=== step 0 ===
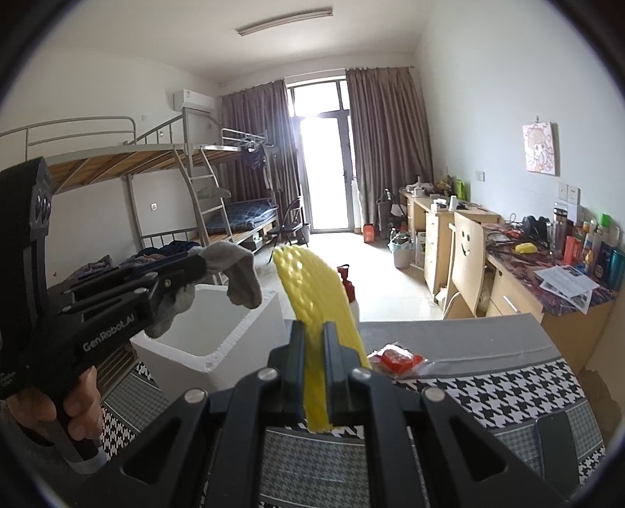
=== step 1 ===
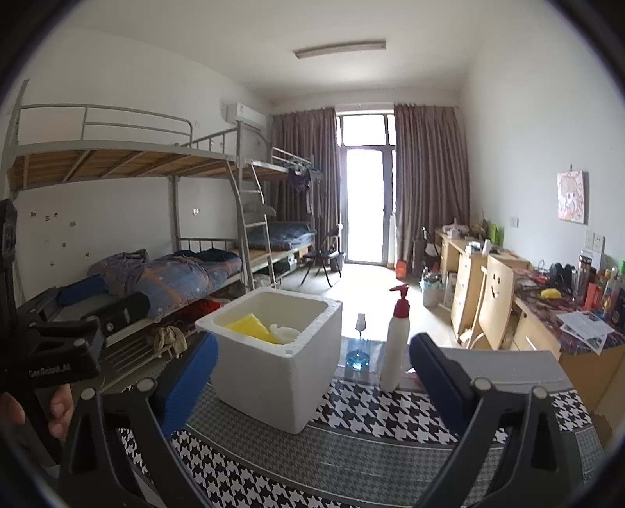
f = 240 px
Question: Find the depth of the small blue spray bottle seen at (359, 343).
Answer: 0.444m

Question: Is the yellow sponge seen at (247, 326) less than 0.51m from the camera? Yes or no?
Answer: yes

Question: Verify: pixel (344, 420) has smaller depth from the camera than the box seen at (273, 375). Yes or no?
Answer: no

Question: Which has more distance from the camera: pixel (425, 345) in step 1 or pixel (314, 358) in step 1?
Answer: pixel (314, 358) in step 1

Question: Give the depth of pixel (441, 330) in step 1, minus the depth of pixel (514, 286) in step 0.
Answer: 1.286m

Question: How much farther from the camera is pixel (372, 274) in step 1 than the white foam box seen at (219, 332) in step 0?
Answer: 3.075m

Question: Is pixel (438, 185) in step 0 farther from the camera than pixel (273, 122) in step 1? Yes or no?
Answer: no

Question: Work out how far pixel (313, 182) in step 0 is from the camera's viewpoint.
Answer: 3.695m

